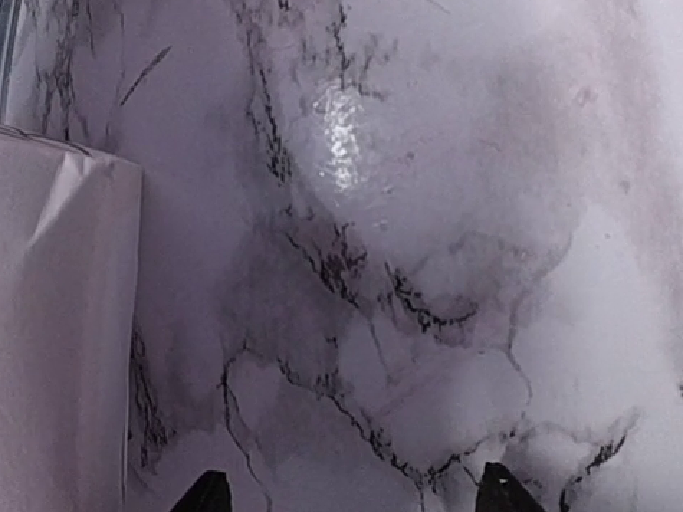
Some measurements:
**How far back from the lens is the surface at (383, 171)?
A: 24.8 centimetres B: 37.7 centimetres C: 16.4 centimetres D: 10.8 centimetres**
D

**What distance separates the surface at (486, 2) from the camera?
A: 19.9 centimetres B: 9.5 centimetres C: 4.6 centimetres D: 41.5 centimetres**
B

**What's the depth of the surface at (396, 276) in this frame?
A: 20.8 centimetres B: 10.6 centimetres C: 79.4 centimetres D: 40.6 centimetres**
B

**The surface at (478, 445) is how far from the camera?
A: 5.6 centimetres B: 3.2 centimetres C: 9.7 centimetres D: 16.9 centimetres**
C

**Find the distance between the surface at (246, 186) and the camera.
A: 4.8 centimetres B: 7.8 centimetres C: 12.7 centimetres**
C

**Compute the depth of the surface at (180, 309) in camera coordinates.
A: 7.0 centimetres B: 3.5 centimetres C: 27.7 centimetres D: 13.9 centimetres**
D

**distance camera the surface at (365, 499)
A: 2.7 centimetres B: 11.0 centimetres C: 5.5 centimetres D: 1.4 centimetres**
B

